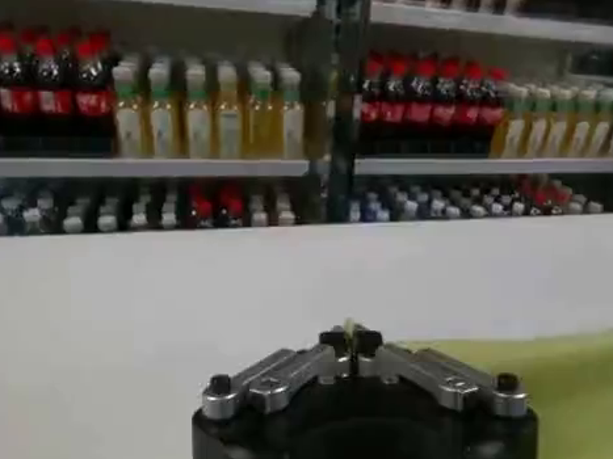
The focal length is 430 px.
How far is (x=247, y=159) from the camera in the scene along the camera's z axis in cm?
105.7

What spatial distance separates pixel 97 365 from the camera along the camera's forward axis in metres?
0.327

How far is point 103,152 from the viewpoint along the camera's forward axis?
0.982m

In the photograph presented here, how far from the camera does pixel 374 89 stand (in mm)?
1062

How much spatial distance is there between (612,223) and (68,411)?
29.12 inches

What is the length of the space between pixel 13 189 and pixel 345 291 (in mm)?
1038

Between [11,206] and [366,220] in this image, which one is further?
[366,220]

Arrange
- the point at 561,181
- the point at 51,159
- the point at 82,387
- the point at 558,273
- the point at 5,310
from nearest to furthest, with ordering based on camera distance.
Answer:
the point at 82,387, the point at 5,310, the point at 558,273, the point at 51,159, the point at 561,181

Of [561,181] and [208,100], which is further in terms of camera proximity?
[561,181]

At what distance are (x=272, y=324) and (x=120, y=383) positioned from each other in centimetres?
12.8

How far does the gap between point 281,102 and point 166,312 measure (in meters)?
0.753

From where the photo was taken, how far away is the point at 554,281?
482mm

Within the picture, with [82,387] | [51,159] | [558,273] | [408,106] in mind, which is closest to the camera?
[82,387]

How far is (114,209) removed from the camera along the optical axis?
42.97 inches

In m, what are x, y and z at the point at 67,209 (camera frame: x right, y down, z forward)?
(-0.579, -0.049, 1.072)

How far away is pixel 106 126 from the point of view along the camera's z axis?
97.1 cm

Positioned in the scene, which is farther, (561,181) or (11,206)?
(561,181)

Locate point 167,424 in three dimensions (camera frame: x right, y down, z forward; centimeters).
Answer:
(-9.0, 12.7, 28.4)

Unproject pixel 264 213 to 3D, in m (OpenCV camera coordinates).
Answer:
(-0.110, -0.044, 1.167)

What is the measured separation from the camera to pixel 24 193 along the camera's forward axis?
43.35 inches

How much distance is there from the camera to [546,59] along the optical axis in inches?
58.05

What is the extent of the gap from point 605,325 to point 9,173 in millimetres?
1069

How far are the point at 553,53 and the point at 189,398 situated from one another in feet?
5.492
